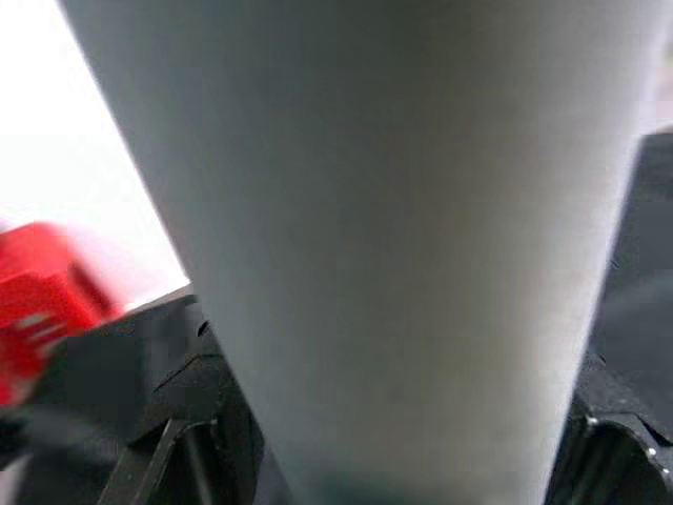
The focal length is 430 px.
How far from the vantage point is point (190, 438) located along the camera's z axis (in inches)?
2.39

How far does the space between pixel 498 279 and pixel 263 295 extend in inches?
1.00

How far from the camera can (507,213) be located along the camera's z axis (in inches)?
1.60

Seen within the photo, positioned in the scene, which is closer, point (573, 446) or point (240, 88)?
point (240, 88)

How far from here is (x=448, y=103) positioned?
37mm

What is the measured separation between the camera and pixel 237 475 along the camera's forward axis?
67 mm

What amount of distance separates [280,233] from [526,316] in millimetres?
28

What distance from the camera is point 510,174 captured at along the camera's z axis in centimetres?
3.9

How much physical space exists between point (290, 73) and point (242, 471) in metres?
0.061

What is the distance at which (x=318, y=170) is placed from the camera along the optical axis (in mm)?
40

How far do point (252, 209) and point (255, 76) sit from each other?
0.041 ft

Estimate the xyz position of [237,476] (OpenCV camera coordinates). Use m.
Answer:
(-0.016, 0.036, 0.067)

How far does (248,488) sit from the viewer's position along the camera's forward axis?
0.070m

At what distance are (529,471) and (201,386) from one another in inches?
1.96

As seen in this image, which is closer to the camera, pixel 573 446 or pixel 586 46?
pixel 586 46

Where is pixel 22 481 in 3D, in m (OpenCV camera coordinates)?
(-0.147, 0.109, 0.201)

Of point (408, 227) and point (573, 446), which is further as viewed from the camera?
point (573, 446)

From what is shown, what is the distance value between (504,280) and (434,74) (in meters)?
0.021

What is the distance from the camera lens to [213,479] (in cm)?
6.5

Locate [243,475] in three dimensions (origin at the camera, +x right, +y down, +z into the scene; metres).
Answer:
(-0.015, 0.037, 0.068)

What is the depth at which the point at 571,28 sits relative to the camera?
3.5cm
